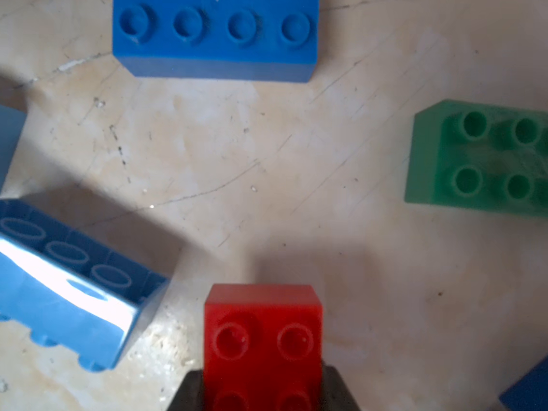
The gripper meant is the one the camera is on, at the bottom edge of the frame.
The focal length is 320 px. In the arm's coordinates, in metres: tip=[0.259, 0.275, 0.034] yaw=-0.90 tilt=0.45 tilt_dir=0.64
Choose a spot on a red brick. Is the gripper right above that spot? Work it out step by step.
Red brick: pixel (262, 327)
Where the gripper would land: (259, 397)
Gap right in the image ≈ 0.000 m
Gap up in the image ≈ 0.023 m
Image right, in the arm's axes = (cos(yaw), sin(yaw)) = (cos(-0.90), sin(-0.90)) = (0.622, -0.783)
Image up, in the arm's axes = (-sin(yaw), cos(yaw)) = (0.783, 0.622)
Move = gap right * image right + gap up * image up = 0.000 * (0.622, -0.783) + 0.023 * (0.783, 0.622) = (0.018, 0.014) m
Goal = tip + move = (0.259, 0.275) + (0.018, 0.014) = (0.277, 0.289) m
Length of the move = sqrt(0.018^2 + 0.014^2) = 0.023 m
Lined up (within 0.02 m)? 0.023 >= 0.02, so no
